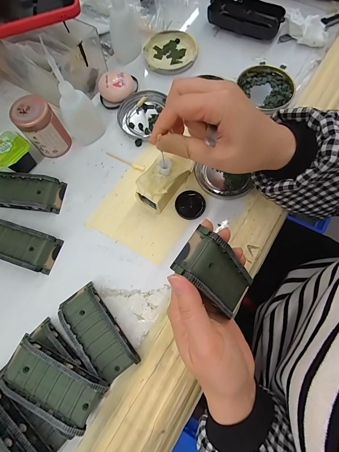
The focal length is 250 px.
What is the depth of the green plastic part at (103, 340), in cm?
25.6
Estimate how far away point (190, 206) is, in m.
0.30
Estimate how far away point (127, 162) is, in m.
0.32
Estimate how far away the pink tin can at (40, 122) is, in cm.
30.9
